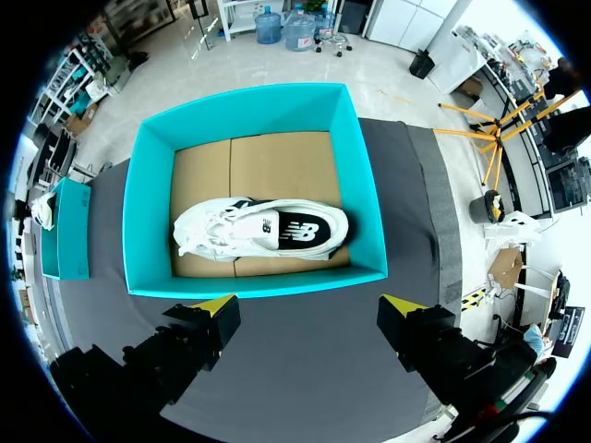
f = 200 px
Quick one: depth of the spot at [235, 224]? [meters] 0.256 m
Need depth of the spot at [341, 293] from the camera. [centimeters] 34.6 cm
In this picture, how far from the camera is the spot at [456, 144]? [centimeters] 132.7 cm
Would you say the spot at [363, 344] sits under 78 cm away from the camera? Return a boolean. true
